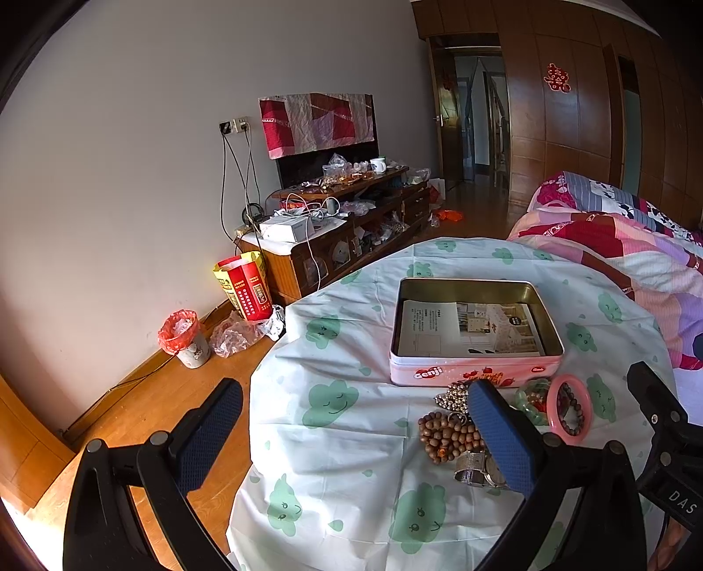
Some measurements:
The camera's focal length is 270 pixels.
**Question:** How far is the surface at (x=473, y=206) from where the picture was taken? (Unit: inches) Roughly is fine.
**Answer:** That's 104 inches.

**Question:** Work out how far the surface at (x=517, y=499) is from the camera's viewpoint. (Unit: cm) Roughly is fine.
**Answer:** Around 15 centimeters.

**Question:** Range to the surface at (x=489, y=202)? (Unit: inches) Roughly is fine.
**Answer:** It's 110 inches away.

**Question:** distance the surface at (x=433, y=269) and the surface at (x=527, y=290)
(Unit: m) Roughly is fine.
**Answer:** I'd say 0.17 meters.

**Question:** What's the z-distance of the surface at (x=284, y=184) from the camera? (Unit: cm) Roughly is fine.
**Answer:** Estimated at 135 centimeters.

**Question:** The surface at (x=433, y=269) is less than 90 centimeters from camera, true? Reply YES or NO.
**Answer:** YES

